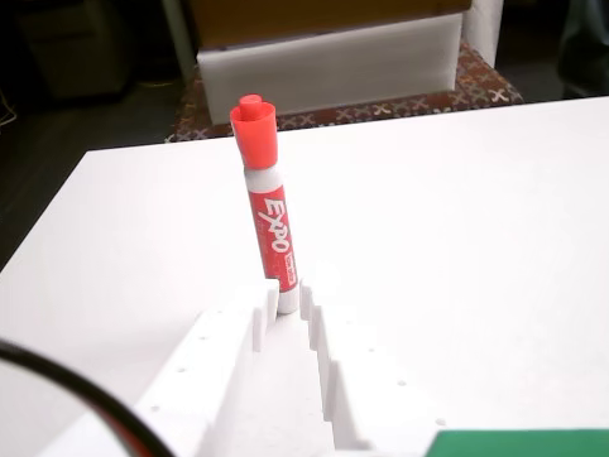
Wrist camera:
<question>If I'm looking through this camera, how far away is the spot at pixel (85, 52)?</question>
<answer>Approximately 214.9 cm.</answer>
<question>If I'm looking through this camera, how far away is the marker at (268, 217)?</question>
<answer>Approximately 18.1 cm.</answer>
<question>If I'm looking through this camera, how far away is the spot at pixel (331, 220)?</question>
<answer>Approximately 28.4 cm.</answer>
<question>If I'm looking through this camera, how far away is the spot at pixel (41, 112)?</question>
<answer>Approximately 229.1 cm.</answer>
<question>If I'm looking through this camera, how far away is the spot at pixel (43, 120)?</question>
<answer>Approximately 221.0 cm.</answer>
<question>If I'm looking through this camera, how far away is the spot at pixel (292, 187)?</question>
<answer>Approximately 31.5 cm.</answer>
